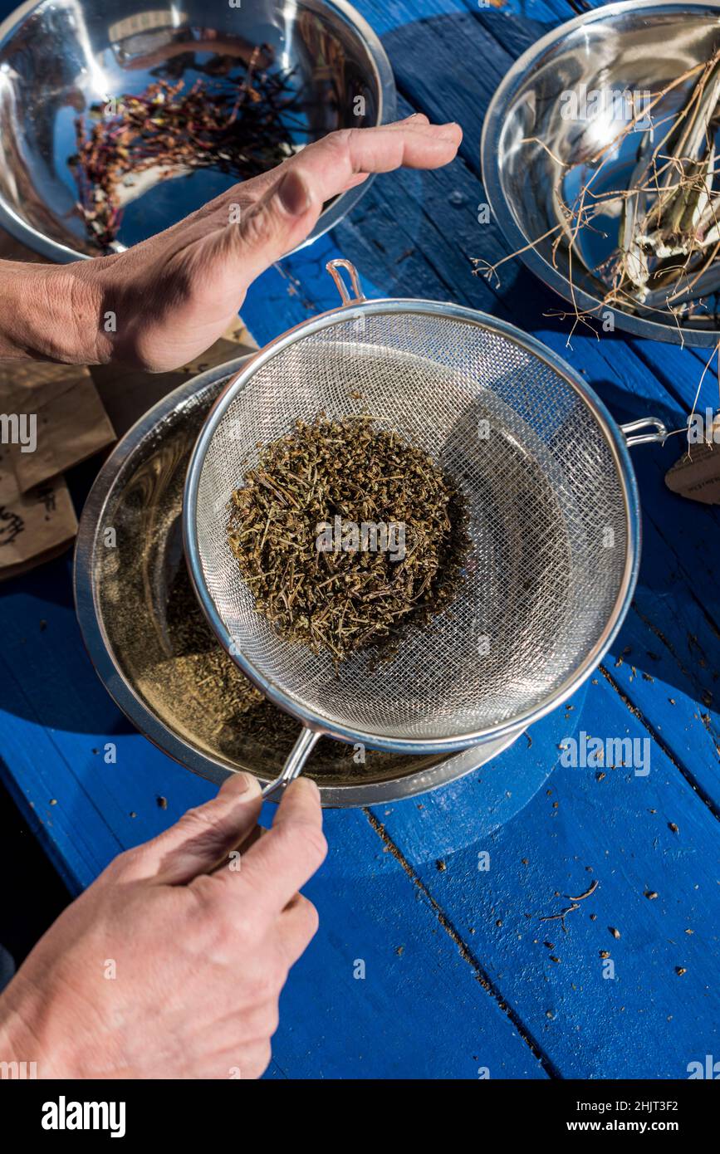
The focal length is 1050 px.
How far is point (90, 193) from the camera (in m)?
0.612
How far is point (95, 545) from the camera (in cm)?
51.0
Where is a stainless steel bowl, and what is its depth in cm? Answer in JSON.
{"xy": [159, 632], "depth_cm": 51.6}
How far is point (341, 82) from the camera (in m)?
0.600
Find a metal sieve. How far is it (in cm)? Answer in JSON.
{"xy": [511, 501], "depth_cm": 52.3}
